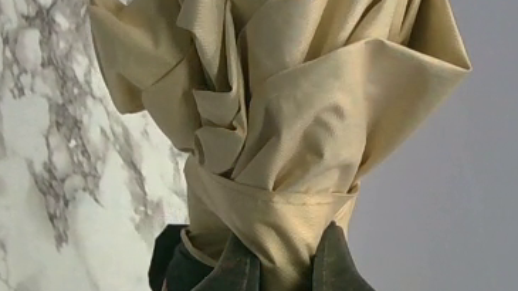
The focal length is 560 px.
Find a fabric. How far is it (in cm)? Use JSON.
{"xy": [284, 39], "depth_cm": 10.2}
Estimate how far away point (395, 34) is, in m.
0.114
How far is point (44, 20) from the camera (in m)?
0.473
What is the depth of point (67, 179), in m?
0.452
